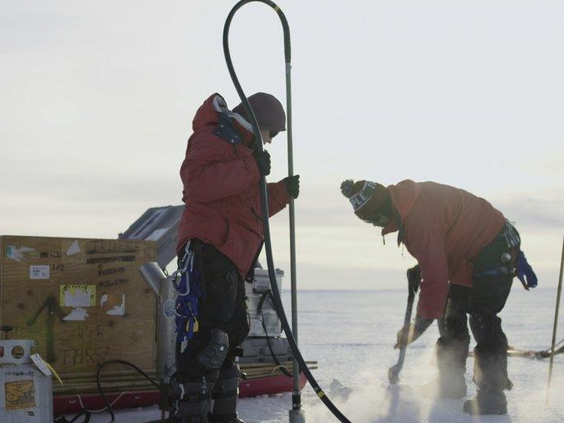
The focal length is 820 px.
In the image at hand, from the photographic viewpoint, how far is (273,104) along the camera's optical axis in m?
4.04

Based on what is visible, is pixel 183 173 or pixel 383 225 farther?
pixel 383 225

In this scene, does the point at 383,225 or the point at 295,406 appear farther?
the point at 383,225

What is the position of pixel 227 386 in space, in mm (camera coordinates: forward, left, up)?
(3917, 262, -833)

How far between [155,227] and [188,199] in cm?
346

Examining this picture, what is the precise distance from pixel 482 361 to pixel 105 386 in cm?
227

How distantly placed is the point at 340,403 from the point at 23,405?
206cm

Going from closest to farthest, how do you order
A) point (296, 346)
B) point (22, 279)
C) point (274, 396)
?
point (296, 346) < point (22, 279) < point (274, 396)

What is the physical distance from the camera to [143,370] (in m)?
5.15

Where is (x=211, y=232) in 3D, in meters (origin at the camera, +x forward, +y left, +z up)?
(3.74, 0.32, -0.09)

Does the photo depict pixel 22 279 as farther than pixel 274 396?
No

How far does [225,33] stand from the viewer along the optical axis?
3.98 meters

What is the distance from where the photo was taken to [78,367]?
4.91 meters

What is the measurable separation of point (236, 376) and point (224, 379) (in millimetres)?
80

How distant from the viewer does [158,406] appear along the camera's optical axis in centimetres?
510

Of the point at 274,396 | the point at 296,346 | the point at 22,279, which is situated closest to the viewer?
the point at 296,346

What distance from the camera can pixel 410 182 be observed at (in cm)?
498

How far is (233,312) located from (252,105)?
39.8 inches

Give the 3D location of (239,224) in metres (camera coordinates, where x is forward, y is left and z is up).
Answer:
(3.85, 0.20, -0.06)

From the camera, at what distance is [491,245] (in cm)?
506

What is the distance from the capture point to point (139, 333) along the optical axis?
5150 millimetres

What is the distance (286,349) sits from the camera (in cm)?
596

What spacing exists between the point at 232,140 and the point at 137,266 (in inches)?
66.6
